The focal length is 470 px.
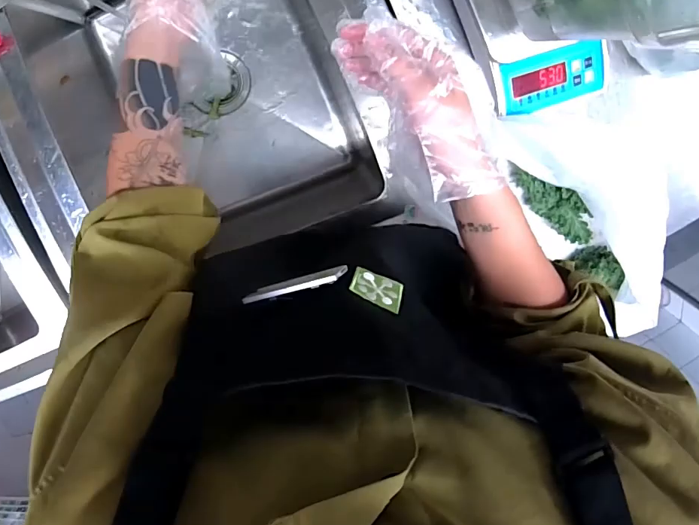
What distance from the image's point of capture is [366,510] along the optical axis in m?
0.18

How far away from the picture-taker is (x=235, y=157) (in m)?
0.79

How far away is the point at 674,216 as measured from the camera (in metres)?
0.59

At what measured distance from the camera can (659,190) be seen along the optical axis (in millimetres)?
512

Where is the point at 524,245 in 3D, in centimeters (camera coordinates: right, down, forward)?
(13.5, -1.2, 34.0)

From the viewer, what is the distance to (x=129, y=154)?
324 mm

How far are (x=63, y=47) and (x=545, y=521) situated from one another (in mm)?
785

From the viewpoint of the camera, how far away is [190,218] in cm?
37.1

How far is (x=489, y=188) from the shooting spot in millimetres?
312

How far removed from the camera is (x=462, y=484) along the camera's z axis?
19.5 centimetres

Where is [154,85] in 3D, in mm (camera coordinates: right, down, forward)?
(-152, -144, 332)

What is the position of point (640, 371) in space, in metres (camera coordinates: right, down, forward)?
(0.216, 0.077, 0.284)

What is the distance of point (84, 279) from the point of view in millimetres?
302
